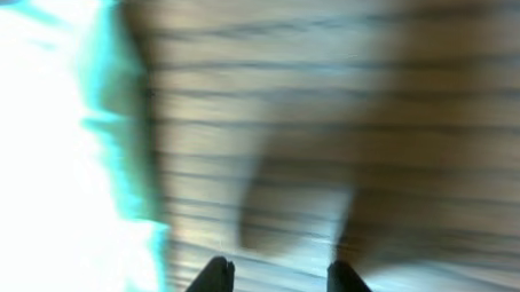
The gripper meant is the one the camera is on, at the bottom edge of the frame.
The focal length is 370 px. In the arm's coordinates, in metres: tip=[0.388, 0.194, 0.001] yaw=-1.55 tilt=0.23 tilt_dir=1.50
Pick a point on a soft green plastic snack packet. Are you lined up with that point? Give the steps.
Soft green plastic snack packet: pixel (47, 228)
Where the gripper would land: (296, 257)
Offset right in the picture ≈ -0.083 m
Offset up in the picture ≈ -0.004 m
Picture right, in the arm's axes = (cos(yaw), sin(yaw)) = (cos(-1.55), sin(-1.55)) = (0.021, -1.000)
Picture up, in the arm's axes = (-sin(yaw), cos(yaw)) = (1.000, 0.021)
Move = offset right × picture right + offset up × picture up = -0.083 × (0.021, -1.000) + (-0.004) × (1.000, 0.021) = (-0.006, 0.083) m
Target = tip + move = (0.388, 0.194) + (-0.006, 0.083) = (0.382, 0.277) m
Distance to move = √((-0.006)² + 0.083²) = 0.083 m
Lined up (within 0.02 m)? 0.083 ≥ 0.02, so no
